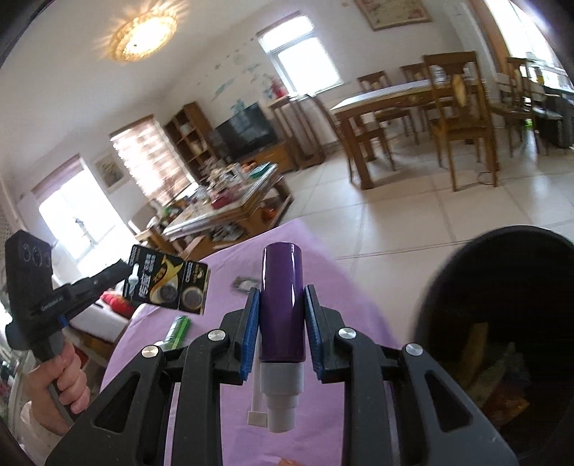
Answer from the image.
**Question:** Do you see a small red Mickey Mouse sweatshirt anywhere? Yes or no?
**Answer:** no

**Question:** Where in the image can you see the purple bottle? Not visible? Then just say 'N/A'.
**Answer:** (x=282, y=305)

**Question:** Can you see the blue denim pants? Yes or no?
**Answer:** no

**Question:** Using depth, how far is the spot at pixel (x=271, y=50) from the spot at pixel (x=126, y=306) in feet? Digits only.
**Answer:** 11.8

